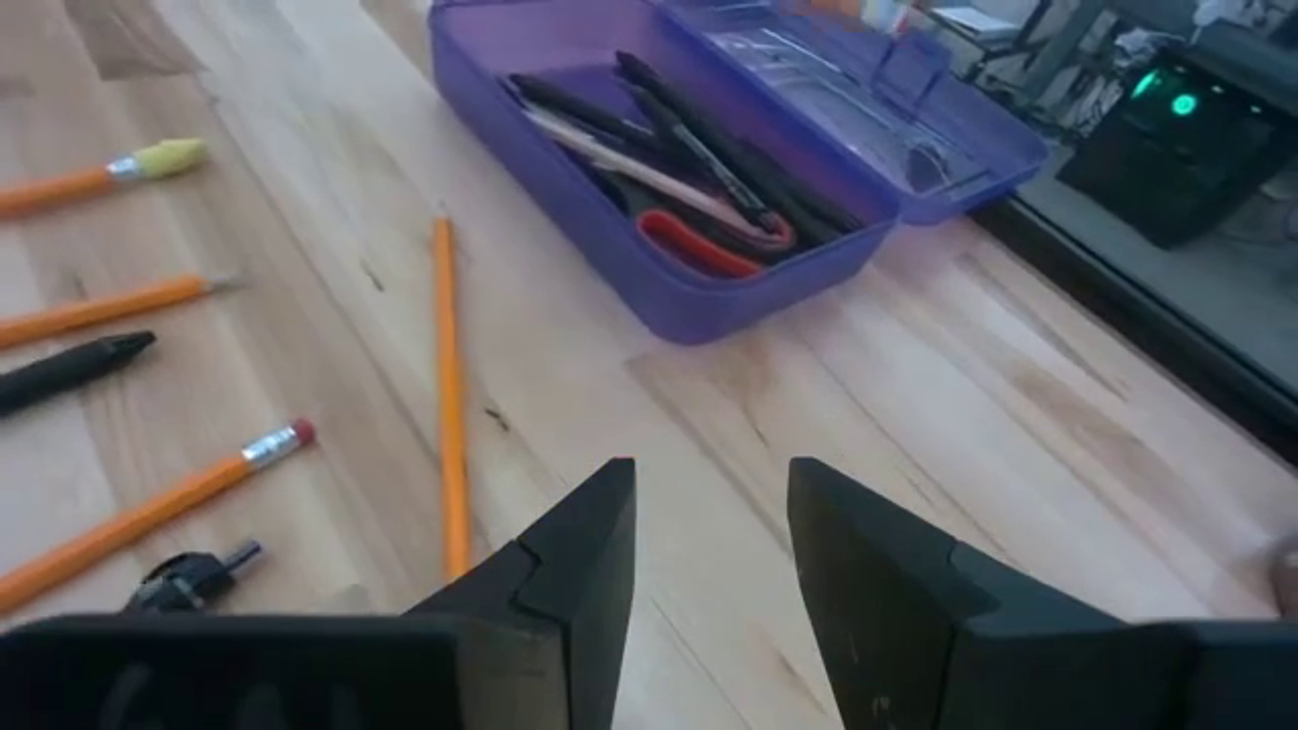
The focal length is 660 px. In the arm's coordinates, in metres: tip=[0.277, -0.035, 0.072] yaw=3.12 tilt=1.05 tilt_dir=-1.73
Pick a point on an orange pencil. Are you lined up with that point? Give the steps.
Orange pencil: pixel (37, 325)
Where the gripper would land if it went straight down: (609, 645)
Offset right in the image: about -0.181 m
Offset up in the image: about 0.079 m
Image right, in the arm's axes = (cos(yaw), sin(yaw)) = (cos(3.12), sin(3.12)) = (-1.000, 0.022)
Image up, in the arm's axes = (-sin(yaw), cos(yaw)) = (-0.022, -1.000)
Move = offset right * image right + offset up * image up = -0.181 * (-1.000, 0.022) + 0.079 * (-0.022, -1.000) = (0.179, -0.083) m
Goal = tip + move = (0.277, -0.035) + (0.179, -0.083) = (0.456, -0.118) m
Length of the move = sqrt(0.179^2 + (-0.083)^2) = 0.197 m
Lined up (within 0.02 m)? 0.197 >= 0.02, so no
